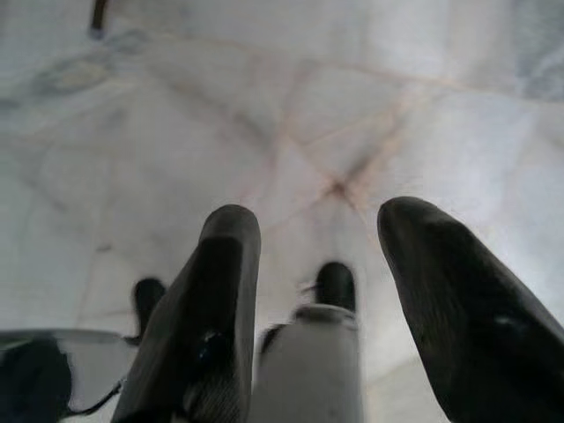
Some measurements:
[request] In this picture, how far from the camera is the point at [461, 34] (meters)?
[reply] 0.605
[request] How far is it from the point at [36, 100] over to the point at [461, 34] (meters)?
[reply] 0.893
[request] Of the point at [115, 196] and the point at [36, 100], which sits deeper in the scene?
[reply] point at [36, 100]
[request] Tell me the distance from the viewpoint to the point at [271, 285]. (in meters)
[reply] 0.636
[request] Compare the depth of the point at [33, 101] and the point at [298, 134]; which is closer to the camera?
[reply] point at [298, 134]
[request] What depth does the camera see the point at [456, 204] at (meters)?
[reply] 0.598
